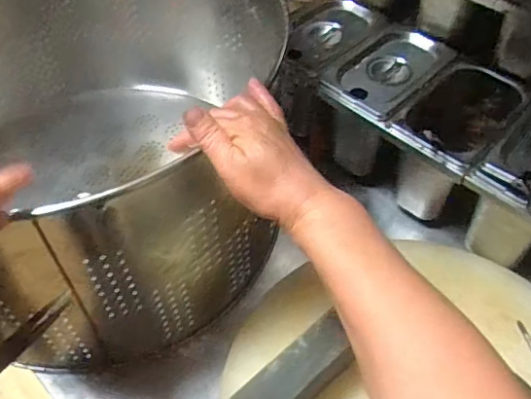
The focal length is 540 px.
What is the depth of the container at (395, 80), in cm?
73.1
